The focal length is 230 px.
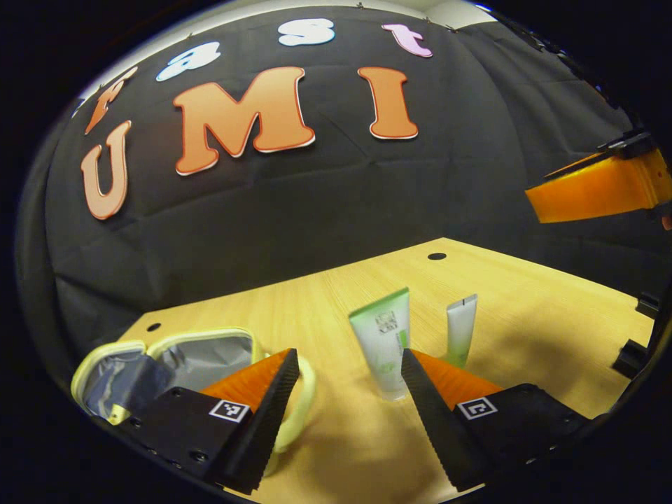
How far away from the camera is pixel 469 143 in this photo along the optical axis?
603 mm

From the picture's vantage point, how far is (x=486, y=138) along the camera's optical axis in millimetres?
600

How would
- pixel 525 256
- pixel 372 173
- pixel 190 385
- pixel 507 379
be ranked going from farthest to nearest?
pixel 525 256 → pixel 372 173 → pixel 190 385 → pixel 507 379

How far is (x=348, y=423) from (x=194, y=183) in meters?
0.65

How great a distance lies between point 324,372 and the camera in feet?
0.90

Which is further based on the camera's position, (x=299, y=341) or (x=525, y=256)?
(x=525, y=256)

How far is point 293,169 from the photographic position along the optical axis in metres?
0.54

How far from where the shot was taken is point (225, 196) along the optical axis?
0.52 meters

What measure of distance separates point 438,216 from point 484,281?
0.35 metres

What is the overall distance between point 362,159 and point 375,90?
10.27 inches

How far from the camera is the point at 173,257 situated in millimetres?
546

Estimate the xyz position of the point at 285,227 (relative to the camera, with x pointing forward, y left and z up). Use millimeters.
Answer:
(591, 136, 74)

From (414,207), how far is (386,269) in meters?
0.24

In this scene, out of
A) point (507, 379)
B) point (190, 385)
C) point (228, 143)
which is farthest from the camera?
point (228, 143)

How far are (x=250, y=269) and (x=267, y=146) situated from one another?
38.6 cm

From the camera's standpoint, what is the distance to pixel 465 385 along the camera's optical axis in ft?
0.26

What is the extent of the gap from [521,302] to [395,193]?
1.554 ft

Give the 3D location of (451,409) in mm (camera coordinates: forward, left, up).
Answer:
(61, -47, -75)

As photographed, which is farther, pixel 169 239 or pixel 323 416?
pixel 169 239

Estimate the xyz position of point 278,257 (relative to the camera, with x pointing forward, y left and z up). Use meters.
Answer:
(0.622, 0.165, -0.019)

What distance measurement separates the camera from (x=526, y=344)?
20.6 centimetres

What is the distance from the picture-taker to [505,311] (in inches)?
11.44

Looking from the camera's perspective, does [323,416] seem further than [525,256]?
No
